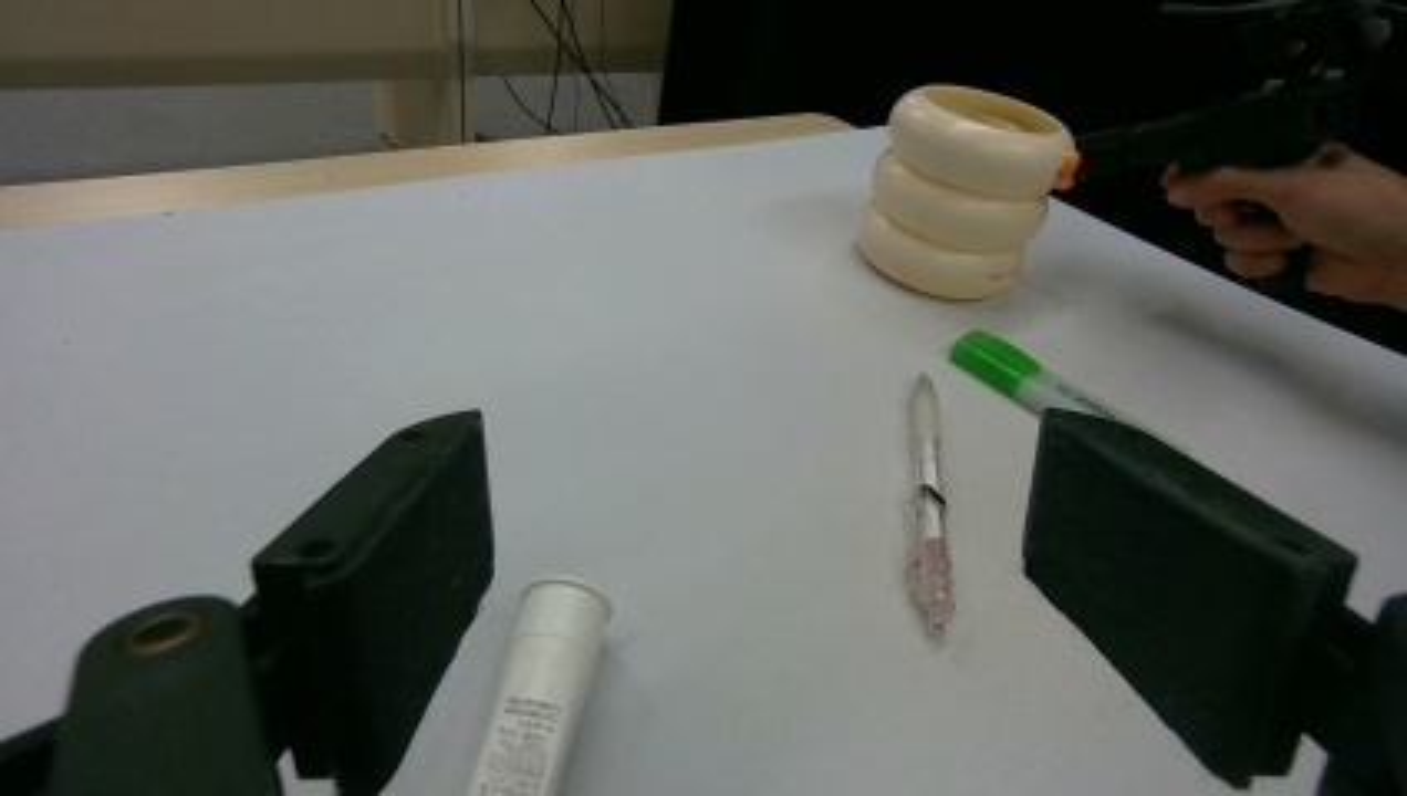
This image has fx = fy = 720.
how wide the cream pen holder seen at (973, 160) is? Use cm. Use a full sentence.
The cream pen holder seen at (973, 160) measures 9.7 cm across.
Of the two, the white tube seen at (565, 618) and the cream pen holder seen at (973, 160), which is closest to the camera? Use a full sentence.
Between the white tube seen at (565, 618) and the cream pen holder seen at (973, 160), the lens is nearest to the white tube.
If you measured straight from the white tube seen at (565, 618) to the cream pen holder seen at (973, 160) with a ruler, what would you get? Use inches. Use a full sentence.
The direct distance between the white tube seen at (565, 618) and the cream pen holder seen at (973, 160) works out to 12.1 in.
